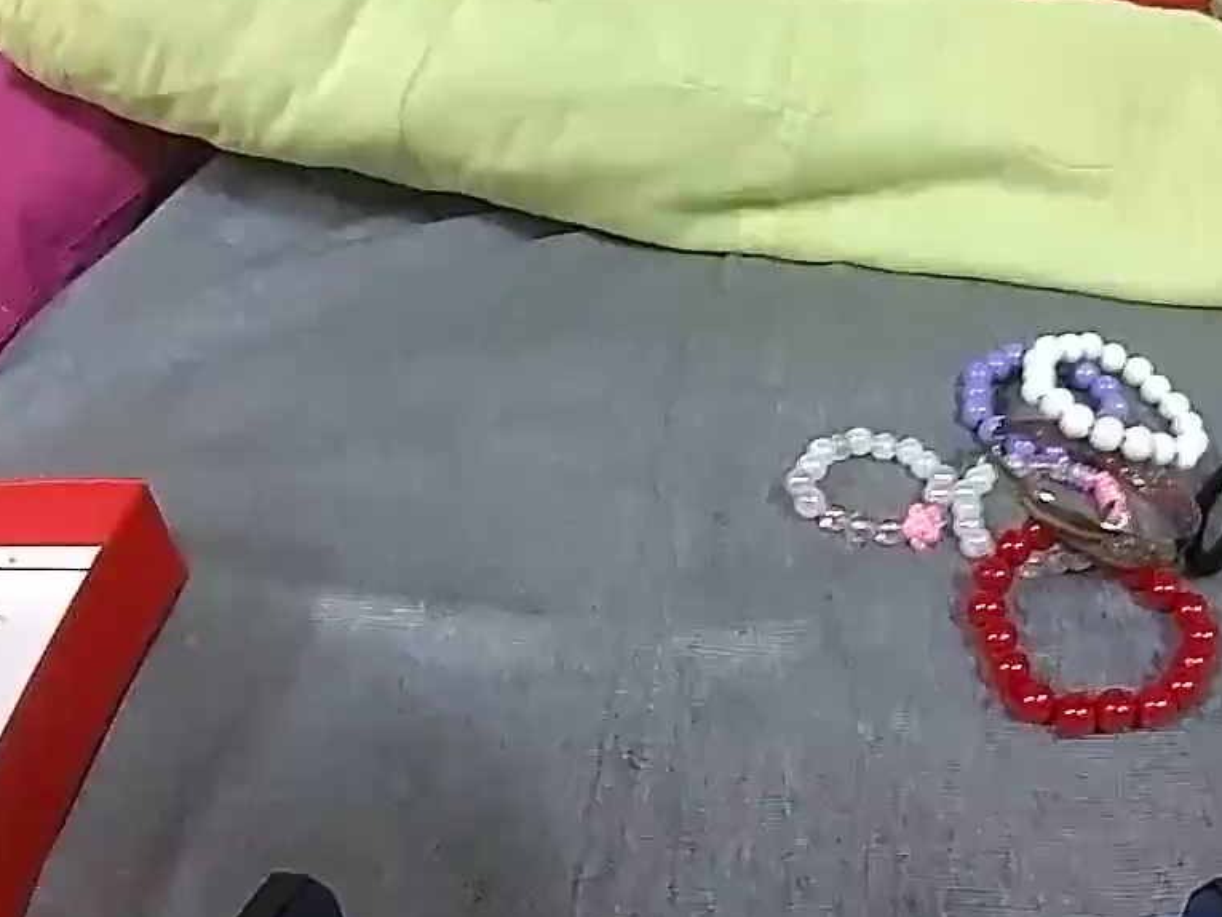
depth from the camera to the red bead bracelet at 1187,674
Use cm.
Approximately 20.8 cm.
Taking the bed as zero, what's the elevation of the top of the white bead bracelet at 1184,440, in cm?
Its top is 1.8 cm up.
